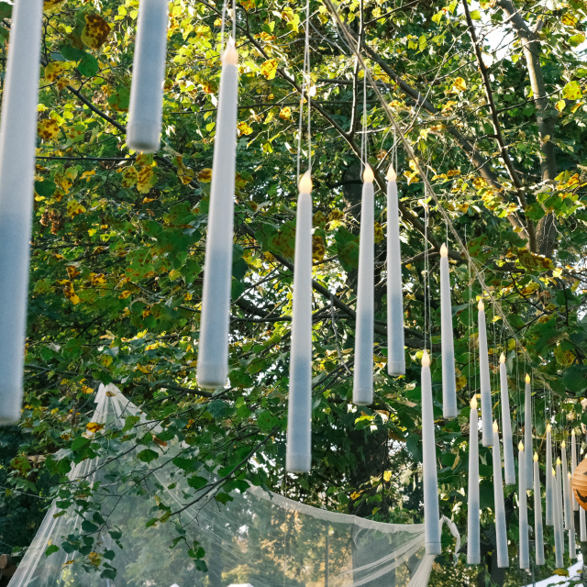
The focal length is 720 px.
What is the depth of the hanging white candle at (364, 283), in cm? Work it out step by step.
Edge pixels: (365, 162), (364, 405)
Real size ≈ 36.5 cm
Apparent size = √((365 - 364)² + (405 - 162)²) = 243 px
Distance from the camera = focal length × real size / apparent size = 720 × 36.5 / 243 = 108.1 cm
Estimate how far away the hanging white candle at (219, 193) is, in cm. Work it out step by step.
Edge pixels: (230, 39), (210, 389)
Real size ≈ 33.2 cm
Apparent size = √((230 - 210)² + (389 - 39)²) = 351 px
Distance from the camera = focal length × real size / apparent size = 720 × 33.2 / 351 = 68.1 cm
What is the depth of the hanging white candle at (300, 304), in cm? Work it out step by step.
Edge pixels: (299, 182), (299, 472)
Real size ≈ 35.5 cm
Apparent size = 472 - 182 = 290 px
Distance from the camera = focal length × real size / apparent size = 720 × 35.5 / 290 = 88.1 cm
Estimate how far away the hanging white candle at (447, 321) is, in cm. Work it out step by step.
Edge pixels: (445, 243), (450, 418)
Real size ≈ 39.2 cm
Apparent size = √((450 - 445)² + (418 - 243)²) = 175 px
Distance from the camera = focal length × real size / apparent size = 720 × 39.2 / 175 = 161.3 cm
